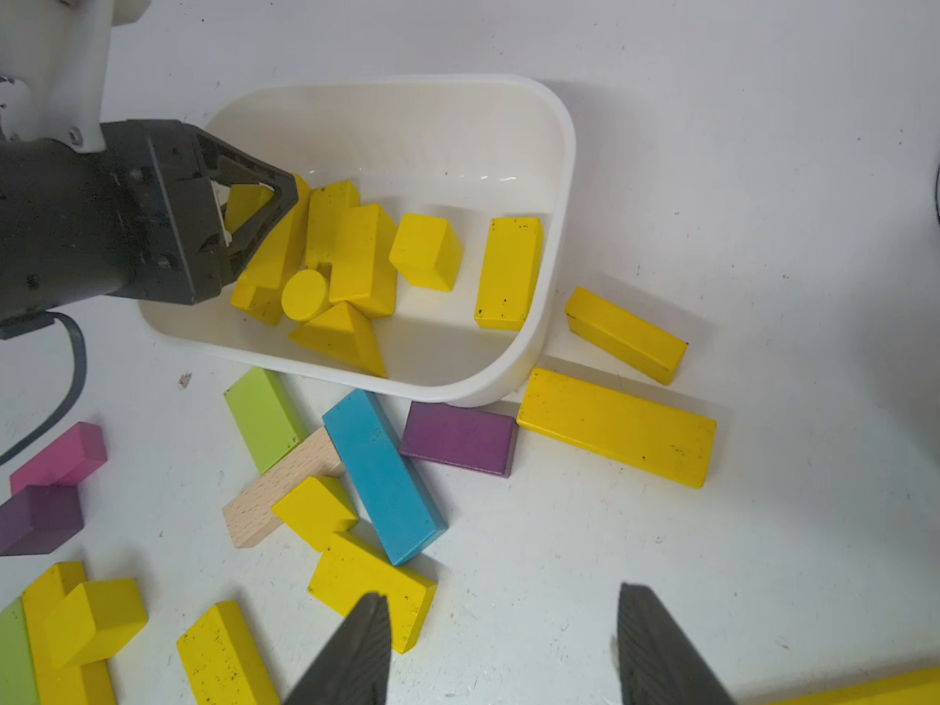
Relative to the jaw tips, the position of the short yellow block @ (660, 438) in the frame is higher.
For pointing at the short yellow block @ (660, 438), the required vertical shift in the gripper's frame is down.
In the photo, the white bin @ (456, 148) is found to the left of the gripper.
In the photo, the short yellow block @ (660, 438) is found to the right of the gripper.
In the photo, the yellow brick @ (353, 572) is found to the left of the gripper.
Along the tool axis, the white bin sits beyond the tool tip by 249 mm.
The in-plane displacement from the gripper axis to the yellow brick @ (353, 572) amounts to 63 mm left and 116 mm down.
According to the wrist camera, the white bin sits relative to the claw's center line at 58 mm up.
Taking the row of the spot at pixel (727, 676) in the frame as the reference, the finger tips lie above it.
